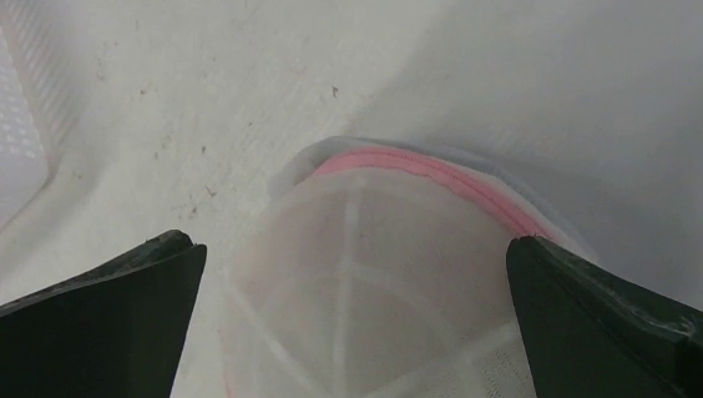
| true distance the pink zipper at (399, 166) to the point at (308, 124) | 6.5 inches |
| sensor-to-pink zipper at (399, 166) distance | 6.5 inches |
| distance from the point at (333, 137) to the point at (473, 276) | 7.0 inches |
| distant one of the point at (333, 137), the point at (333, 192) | The point at (333, 137) |
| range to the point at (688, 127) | 8.9 inches |
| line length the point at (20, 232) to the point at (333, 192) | 15.9 inches |
